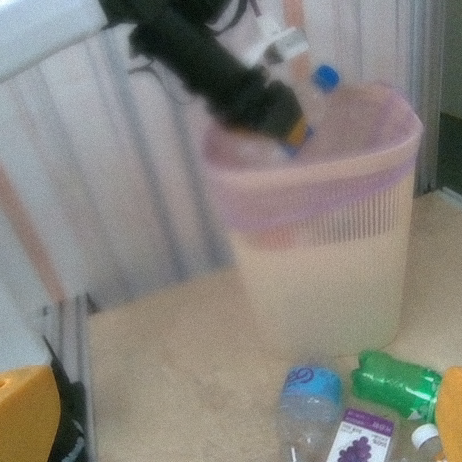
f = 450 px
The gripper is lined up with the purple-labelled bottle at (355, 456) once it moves 11 centimetres right and 34 centimetres down.
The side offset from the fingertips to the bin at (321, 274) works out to 8 centimetres right.
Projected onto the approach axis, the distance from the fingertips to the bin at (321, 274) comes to 36 centimetres.
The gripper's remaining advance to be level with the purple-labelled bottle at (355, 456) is 23 centimetres.
